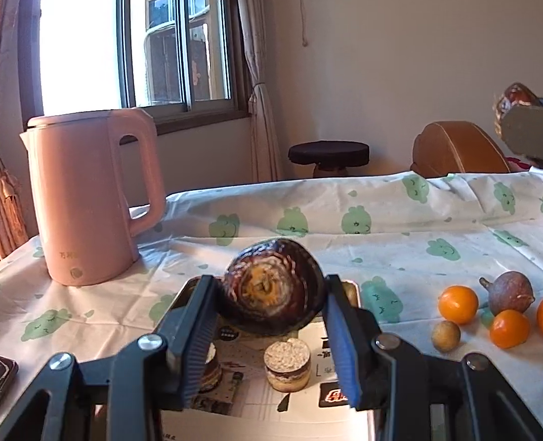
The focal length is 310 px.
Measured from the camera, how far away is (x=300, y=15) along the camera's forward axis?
2.203 metres

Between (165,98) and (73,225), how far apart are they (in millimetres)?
1542

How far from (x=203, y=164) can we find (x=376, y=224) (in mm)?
1561

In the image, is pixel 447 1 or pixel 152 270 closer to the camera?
pixel 152 270

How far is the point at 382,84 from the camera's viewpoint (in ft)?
7.288

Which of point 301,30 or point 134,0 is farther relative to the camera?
point 301,30

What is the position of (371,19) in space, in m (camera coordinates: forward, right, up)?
(2.034, 0.818, 1.616)

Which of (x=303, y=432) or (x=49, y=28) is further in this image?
(x=49, y=28)

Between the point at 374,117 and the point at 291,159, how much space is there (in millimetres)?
840

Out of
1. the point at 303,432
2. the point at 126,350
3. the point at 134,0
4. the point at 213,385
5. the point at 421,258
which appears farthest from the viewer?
the point at 134,0

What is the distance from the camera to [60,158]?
292mm

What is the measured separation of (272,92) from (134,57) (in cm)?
134.7

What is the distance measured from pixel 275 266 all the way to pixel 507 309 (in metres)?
0.232

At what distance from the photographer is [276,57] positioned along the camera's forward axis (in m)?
2.417

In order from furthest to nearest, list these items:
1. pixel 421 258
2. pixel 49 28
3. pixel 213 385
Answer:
pixel 49 28 > pixel 421 258 > pixel 213 385

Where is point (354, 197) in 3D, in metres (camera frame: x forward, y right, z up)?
(0.451, 0.124, 0.033)

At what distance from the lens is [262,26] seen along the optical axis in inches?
82.09

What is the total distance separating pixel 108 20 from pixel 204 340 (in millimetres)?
1610

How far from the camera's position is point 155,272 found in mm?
367

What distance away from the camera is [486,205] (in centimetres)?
42.2

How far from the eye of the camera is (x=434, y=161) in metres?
1.540

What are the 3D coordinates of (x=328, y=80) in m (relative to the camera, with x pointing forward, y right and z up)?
(2.361, 0.480, 1.160)

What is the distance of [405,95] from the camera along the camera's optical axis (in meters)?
2.196
